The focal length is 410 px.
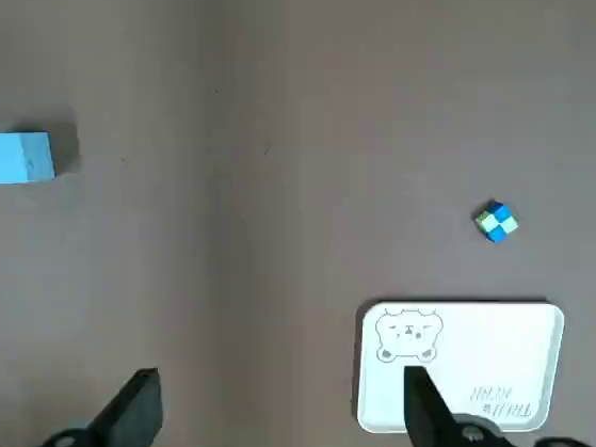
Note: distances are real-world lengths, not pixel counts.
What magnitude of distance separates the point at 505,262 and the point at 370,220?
0.212 m

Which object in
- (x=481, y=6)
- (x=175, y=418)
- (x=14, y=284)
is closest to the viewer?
(x=481, y=6)

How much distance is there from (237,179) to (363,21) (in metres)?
0.259

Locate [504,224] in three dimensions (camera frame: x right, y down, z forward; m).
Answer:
(0.287, 0.002, 0.563)

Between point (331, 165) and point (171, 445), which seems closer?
point (331, 165)

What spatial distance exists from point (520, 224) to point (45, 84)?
66.8cm

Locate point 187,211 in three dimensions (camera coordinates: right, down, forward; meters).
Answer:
(-0.152, -0.016, 0.570)

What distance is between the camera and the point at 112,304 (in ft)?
1.966

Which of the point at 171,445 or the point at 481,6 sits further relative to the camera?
the point at 171,445

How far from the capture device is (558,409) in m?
0.650

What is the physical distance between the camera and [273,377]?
0.629 metres

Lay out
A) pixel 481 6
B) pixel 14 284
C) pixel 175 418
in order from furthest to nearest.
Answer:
pixel 175 418 > pixel 14 284 > pixel 481 6

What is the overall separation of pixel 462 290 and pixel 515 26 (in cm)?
36.5

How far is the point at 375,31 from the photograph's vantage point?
0.521m

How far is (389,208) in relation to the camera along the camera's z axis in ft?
1.879

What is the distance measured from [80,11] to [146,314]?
0.407m

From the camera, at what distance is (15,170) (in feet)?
1.623

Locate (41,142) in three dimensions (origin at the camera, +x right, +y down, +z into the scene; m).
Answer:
(-0.328, -0.104, 0.532)

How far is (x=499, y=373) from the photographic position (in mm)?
632

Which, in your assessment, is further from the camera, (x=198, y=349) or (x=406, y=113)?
(x=198, y=349)

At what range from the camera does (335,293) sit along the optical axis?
0.600m

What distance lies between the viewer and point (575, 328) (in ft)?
2.027

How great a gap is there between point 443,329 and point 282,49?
457 millimetres
